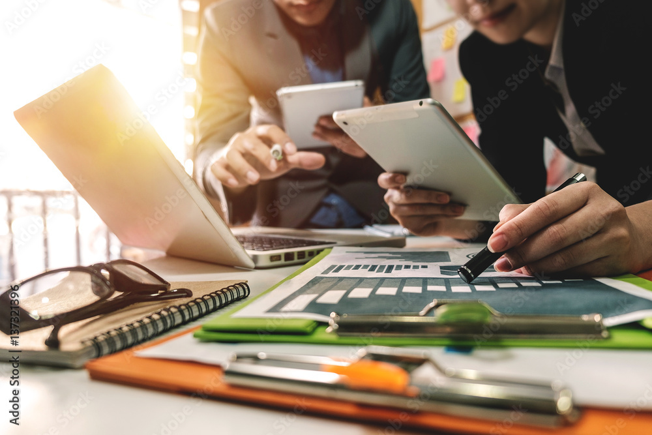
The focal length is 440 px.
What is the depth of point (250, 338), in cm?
24.0
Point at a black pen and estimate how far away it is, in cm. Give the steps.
Location: (492, 257)
Endpoints: (462, 279), (582, 173)
Size in the image = √((582 - 462)² + (279 - 173)²) = 160 px
Real size ≈ 11.6 cm
Depth = focal length · real size / size in the image = 440 · 11.6 / 160 = 31.9 cm
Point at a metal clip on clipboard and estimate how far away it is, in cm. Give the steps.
Location: (404, 385)
Endpoints: (229, 364), (579, 413)
Size in the image = √((579 - 229)² + (413 - 364)²) = 353 px
Real size ≈ 14.9 cm
Depth = focal length · real size / size in the image = 440 · 14.9 / 353 = 18.6 cm
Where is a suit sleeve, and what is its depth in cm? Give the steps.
Location: (219, 109)
Endpoints: (213, 9), (231, 220)
Size in the image = √((231 - 213)² + (220 - 9)²) = 212 px
Real size ≈ 45.1 cm
Depth = focal length · real size / size in the image = 440 · 45.1 / 212 = 93.6 cm
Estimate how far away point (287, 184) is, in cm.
94.0
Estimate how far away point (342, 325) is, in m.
0.233
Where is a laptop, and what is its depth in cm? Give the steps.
Location: (154, 182)
Endpoints: (23, 107), (401, 244)
Size in the image = √((401 - 23)² + (244 - 107)²) = 402 px
Real size ≈ 37.9 cm
Depth = focal length · real size / size in the image = 440 · 37.9 / 402 = 41.5 cm
